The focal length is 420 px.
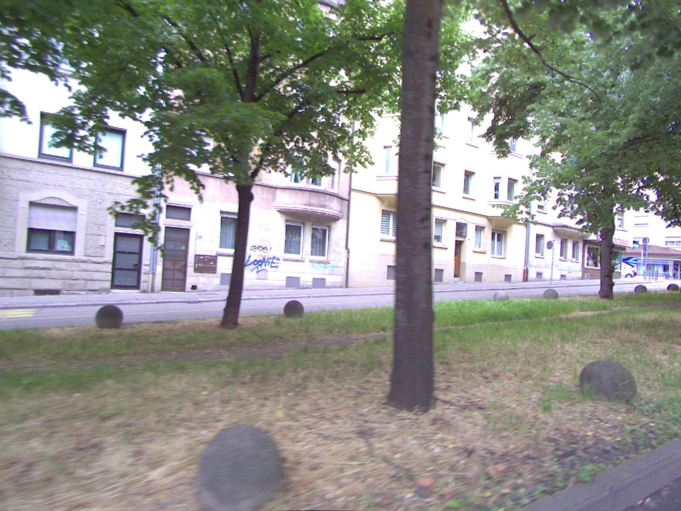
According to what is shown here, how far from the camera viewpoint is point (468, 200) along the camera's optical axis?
1093 inches

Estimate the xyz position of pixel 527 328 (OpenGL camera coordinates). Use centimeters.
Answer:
(333, -126, -765)

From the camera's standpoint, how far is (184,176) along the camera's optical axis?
6.67 m

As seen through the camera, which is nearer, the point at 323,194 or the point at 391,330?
the point at 391,330

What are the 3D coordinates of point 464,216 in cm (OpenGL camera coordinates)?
(807, 246, -2771)

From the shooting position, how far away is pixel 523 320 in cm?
886

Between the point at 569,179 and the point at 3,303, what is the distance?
52.4 feet

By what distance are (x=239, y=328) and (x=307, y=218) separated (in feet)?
44.4

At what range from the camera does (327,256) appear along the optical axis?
2131 cm

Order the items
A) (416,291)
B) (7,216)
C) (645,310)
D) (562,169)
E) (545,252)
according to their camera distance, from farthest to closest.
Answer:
(545,252), (7,216), (645,310), (562,169), (416,291)

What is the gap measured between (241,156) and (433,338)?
177 inches

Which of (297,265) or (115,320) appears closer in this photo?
(115,320)

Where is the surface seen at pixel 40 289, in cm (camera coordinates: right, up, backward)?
(-1083, -117, -1460)

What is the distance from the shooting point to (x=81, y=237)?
15.1 meters

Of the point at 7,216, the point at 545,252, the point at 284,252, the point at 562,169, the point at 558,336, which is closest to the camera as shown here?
the point at 558,336

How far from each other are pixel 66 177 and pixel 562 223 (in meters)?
32.9

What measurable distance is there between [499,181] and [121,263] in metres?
23.4

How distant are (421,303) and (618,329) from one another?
253 inches

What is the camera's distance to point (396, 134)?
11.0 feet

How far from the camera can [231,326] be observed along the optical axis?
7745mm

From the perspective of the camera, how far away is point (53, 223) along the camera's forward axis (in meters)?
14.8

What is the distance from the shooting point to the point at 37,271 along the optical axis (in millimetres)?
14347

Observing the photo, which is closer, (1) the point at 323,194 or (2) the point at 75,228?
(2) the point at 75,228
